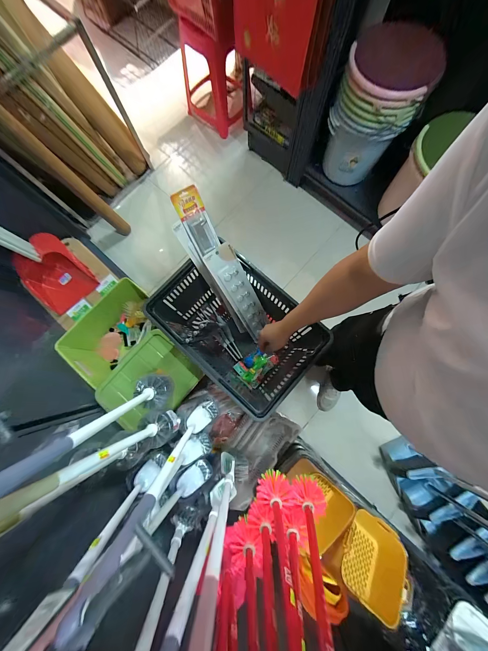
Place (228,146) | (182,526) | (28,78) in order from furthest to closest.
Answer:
(228,146)
(28,78)
(182,526)

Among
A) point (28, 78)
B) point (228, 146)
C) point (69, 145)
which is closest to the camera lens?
point (28, 78)

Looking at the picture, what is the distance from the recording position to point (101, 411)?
0.83 metres

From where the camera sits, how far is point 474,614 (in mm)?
796

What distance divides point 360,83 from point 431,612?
1.95 metres

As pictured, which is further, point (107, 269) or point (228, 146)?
point (228, 146)

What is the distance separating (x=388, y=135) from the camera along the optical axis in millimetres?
1041

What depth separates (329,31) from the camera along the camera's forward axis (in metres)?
0.90

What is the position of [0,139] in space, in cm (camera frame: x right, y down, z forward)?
(-94.8, -72.6, 89.0)

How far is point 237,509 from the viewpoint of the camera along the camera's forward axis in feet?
2.97

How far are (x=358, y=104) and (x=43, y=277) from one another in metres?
1.64

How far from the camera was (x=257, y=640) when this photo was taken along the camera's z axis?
1.479ft

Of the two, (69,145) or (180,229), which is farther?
(69,145)

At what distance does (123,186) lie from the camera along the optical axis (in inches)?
61.37

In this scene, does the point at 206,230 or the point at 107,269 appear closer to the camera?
the point at 206,230

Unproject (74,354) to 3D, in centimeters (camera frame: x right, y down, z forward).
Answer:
(-75.2, 13.0, 101.3)

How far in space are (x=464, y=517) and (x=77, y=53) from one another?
9.321 ft

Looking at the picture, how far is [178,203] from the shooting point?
1.855 ft

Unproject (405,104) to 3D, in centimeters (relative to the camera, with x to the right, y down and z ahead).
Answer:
(65.3, -89.5, 92.5)

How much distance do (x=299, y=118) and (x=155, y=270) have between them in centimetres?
129.9

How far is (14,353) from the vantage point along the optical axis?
1.18 meters

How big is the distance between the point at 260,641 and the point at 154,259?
180.0cm

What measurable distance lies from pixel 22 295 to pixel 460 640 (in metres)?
2.23
